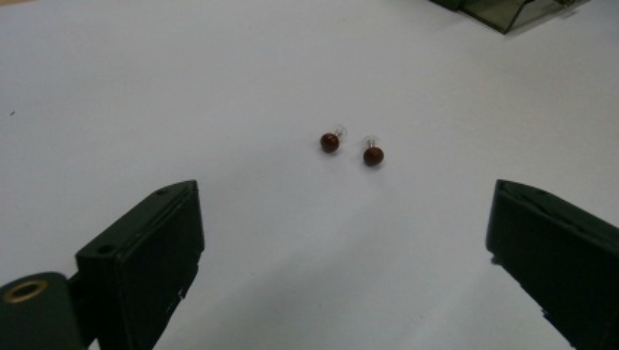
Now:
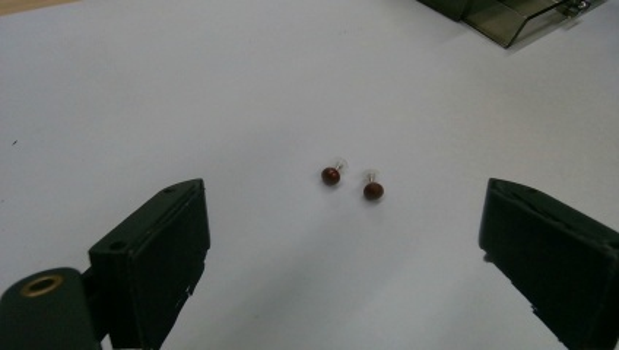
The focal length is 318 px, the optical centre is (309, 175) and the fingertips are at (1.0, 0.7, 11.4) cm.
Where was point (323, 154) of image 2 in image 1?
[322, 123]
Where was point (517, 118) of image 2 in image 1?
[518, 95]
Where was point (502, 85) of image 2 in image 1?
[502, 66]
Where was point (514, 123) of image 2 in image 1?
[515, 99]
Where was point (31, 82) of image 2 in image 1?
[32, 61]
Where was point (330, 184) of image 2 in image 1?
[329, 151]
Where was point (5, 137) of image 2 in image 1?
[4, 109]
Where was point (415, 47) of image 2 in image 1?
[413, 33]
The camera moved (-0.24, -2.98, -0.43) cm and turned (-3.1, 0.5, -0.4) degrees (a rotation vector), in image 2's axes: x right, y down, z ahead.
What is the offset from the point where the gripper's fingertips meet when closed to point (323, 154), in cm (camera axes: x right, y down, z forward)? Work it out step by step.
Match in image 1: (322, 123)
Lens distortion: small
Corrected for the turn = (322, 123) rotated by (3.1, -0.5, 0.4) degrees = (320, 105)
Disparity in y = 105 − 154 = -49 px
Pixels from centre = 105 − 175 = -70 px
Depth = (focal length × move down − pixels from centre × move ahead) / disparity = (318 × (-2.98) − (-70) × (-0.43)) / (-49) = (-947.64 − 30.1) / (-49) = -977.74 / (-49) = 20.0 cm
Right of the camera = (x − centre x) × depth / focal length = (323 − 309) × 20.0 / 318 = 0.9 cm
Down from the camera = (y − centre y) × depth / focal length = (154 − 175) × 20.0 / 318 = -1.3 cm
Offset = (right, down, depth) − fingertips = (0.9, -1.3, 20.0) − (1.0, 0.7, 11.4) = (-0.1, -2.0, 8.6) cm
Between the fingers? no
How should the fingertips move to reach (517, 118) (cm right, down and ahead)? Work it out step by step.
Match in image 1: (518, 95)
Lens distortion: small
Corrected for the turn = (518, 95) rotated by (3.1, -0.5, 0.4) degrees = (518, 78)
Disparity in y = 78 − 118 = -40 px
Pixels from centre = 78 − 175 = -97 px
Depth = (focal length × move down − pixels from centre × move ahead) / disparity = (318 × (-2.98) − (-97) × (-0.43)) / (-40) = (-947.64 − 41.71) / (-40) = -989.35 / (-40) = 24.7 cm
Right of the camera ≈ 16.3 cm
Down from the camera ≈ -4.5 cm
Offset = (right, down, depth) − fingertips = (16.3, -4.5, 24.7) − (1.0, 0.7, 11.4) = (15.3, -5.2, 13.3) cm
Between the fingers? no
